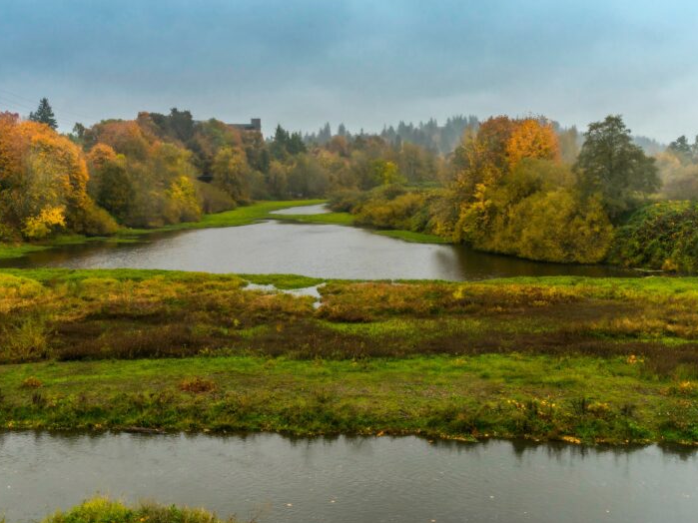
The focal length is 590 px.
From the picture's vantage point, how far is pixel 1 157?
6766 centimetres

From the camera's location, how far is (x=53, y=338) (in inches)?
1053

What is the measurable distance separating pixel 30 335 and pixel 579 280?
36.5 metres

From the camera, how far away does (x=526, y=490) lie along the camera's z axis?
15617 millimetres

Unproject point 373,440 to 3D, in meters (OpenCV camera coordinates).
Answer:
(0.75, 5.50, 18.30)

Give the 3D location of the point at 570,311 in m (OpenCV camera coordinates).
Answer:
(12.22, 2.79, 33.63)

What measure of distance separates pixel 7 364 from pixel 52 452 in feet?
28.3

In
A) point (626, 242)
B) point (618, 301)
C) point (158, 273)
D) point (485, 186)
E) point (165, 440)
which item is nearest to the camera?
point (165, 440)

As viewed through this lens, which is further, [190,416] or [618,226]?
[618,226]

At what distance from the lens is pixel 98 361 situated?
80.0 feet

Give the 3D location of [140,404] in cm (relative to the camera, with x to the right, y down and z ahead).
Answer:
(-701, 481, 1950)

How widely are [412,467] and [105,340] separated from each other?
53.6ft

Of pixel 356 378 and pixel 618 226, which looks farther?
pixel 618 226

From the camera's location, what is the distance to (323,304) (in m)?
35.2

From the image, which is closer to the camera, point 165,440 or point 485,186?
point 165,440

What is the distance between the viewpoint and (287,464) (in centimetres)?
1667

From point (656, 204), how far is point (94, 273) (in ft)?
172

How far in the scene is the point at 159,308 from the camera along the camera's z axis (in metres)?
33.1

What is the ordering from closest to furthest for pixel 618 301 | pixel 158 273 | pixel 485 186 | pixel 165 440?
pixel 165 440 → pixel 618 301 → pixel 158 273 → pixel 485 186

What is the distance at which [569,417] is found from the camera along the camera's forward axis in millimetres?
18986

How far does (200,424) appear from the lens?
18.7 m

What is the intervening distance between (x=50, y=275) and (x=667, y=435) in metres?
41.1

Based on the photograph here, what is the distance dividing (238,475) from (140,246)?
5919 cm
